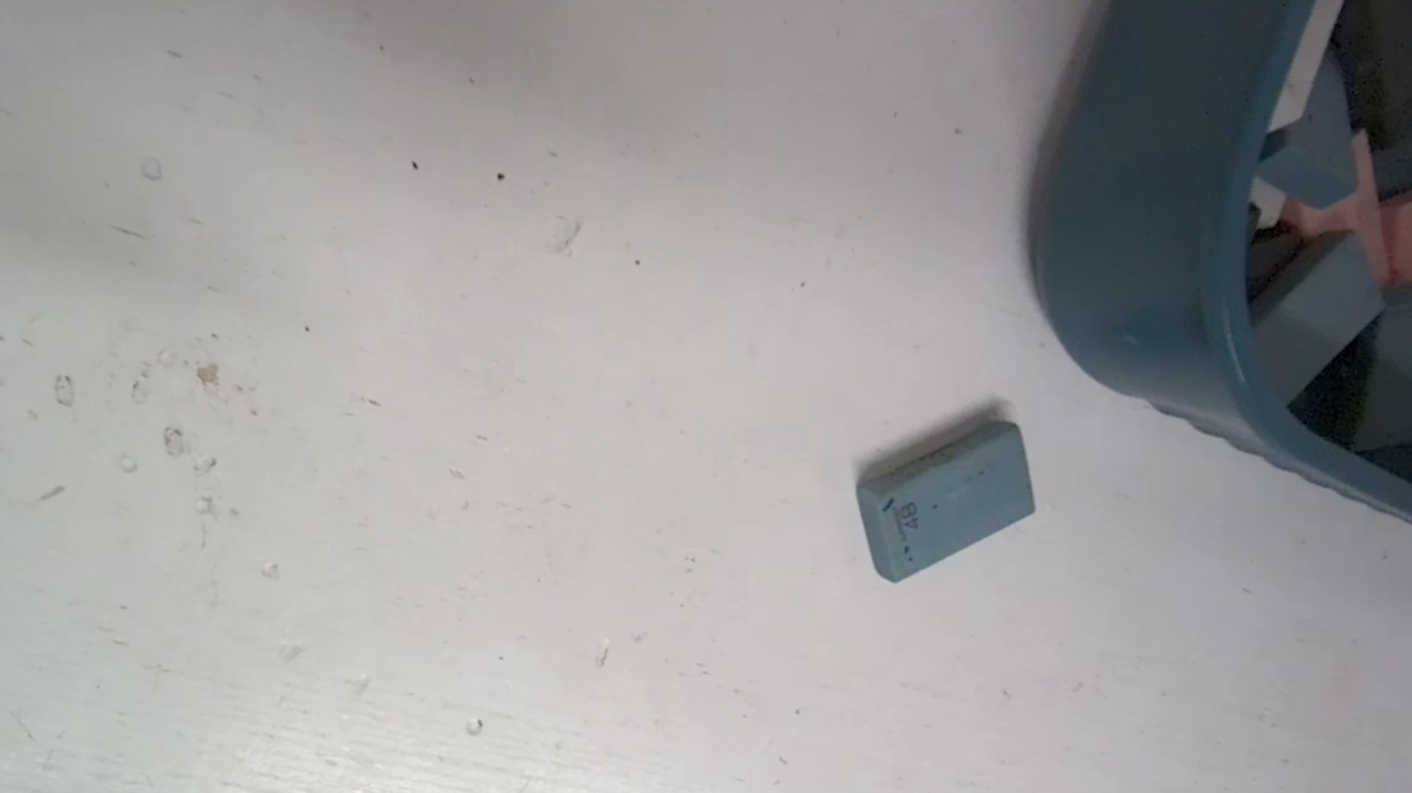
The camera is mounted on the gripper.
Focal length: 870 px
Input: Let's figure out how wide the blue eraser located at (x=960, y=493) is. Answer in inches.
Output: 1.0 in
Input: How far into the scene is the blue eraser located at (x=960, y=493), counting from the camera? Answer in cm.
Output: 22.4 cm
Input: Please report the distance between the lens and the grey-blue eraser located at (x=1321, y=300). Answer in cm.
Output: 22.6 cm
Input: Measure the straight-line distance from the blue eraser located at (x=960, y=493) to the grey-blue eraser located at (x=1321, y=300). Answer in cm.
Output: 10.6 cm
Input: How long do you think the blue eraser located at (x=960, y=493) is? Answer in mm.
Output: 47 mm
